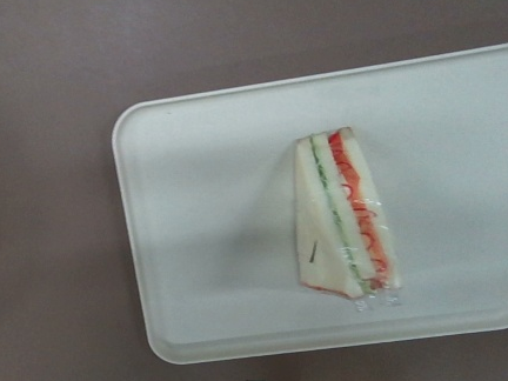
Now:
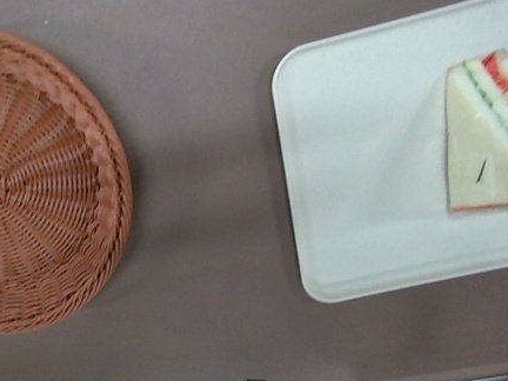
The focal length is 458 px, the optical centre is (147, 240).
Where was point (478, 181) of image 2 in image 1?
[311, 261]
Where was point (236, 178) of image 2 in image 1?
[82, 229]
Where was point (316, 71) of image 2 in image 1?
[161, 129]
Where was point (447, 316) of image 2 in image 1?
out of view
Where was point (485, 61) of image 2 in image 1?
[330, 138]
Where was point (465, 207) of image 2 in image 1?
[306, 284]
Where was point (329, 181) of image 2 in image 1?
[177, 242]
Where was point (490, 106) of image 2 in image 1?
[325, 186]
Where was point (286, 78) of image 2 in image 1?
[129, 133]
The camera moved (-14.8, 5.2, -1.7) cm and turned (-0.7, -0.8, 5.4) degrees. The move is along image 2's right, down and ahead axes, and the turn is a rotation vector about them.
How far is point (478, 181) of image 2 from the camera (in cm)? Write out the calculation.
Same point in image 1: (311, 261)
Lens distortion: small
Without the rotation = (311, 261) rotated by (0.7, 0.8, -5.4) degrees = (319, 240)
Parallax in x = 319 - 478 = -159 px
Pixels from centre = 319 - 147 = 172 px
Depth = (focal length * move right - pixels from centre * move ahead) / parallax = (458 * (-14.8) - 172 * (-1.7)) / (-159) = (-6778.4 - (-292.4)) / (-159) = -6486 / (-159) = 40.8 cm
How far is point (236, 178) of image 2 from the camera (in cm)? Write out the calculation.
Same point in image 1: (82, 229)
Lens distortion: small
Without the rotation = (82, 229) rotated by (0.7, 0.8, -5.4) degrees = (87, 229)
Parallax in x = 87 - 236 = -149 px
Pixels from centre = 87 - 147 = -60 px
Depth = (focal length * move right - pixels from centre * move ahead) / parallax = (458 * (-14.8) - (-60) * (-1.7)) / (-149) = (-6778.4 - 102) / (-149) = -6880.4 / (-149) = 46.2 cm
